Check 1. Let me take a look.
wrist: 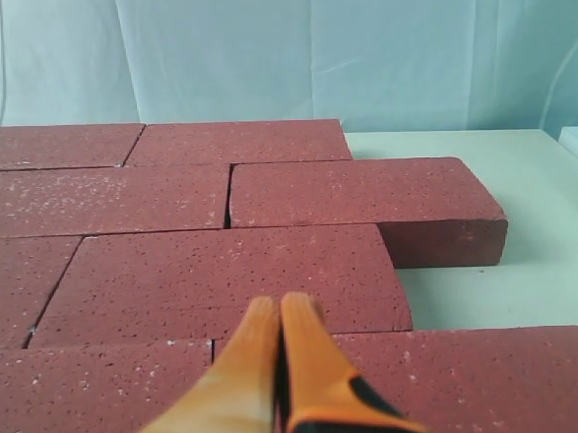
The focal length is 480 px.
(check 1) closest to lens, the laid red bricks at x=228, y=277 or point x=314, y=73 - The laid red bricks at x=228, y=277.
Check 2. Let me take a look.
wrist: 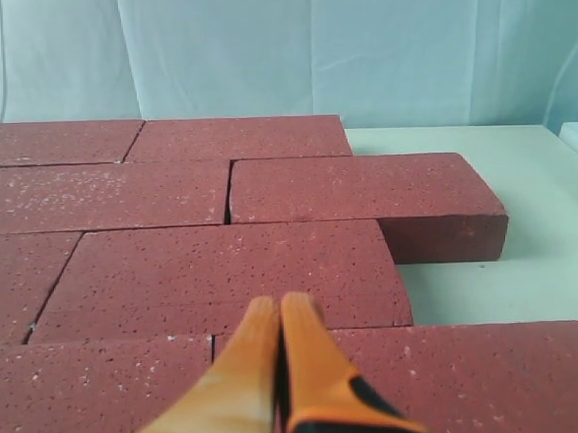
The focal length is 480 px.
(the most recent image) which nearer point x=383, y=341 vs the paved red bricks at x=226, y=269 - Point x=383, y=341.
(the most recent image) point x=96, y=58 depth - 64.6 cm.
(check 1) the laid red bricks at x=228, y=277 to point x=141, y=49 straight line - 42.1 cm.
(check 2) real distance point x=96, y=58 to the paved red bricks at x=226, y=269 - 44.2 cm.
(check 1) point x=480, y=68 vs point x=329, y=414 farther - Point x=480, y=68.
